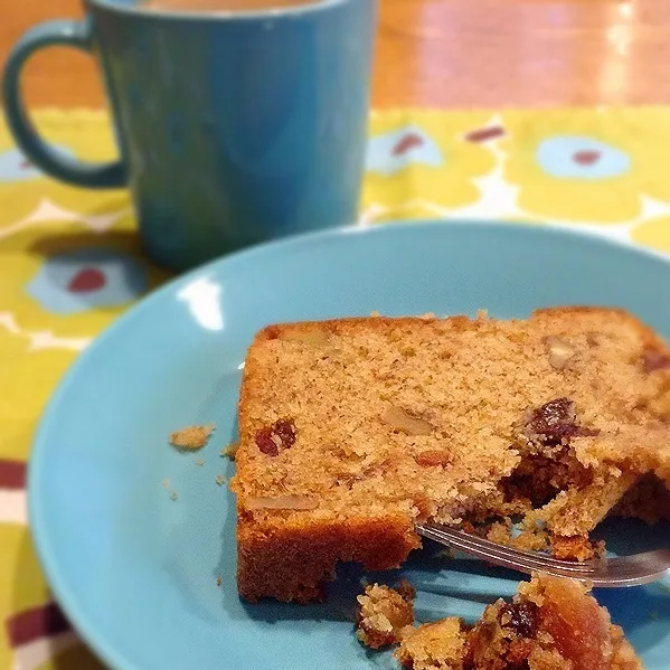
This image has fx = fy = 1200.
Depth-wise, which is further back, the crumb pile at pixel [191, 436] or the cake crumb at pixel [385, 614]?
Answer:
The crumb pile is the more distant one.
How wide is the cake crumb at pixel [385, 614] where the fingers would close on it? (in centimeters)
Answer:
I'd put it at 1.2 cm.
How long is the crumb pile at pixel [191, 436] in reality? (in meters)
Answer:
Probably 0.011 m.
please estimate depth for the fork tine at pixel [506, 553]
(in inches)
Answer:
10.5 in.
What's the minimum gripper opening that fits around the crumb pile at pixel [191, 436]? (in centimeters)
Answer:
The crumb pile at pixel [191, 436]: about 0.6 cm.
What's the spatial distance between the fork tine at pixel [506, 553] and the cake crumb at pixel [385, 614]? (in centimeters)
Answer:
The distance is about 3.2 cm.
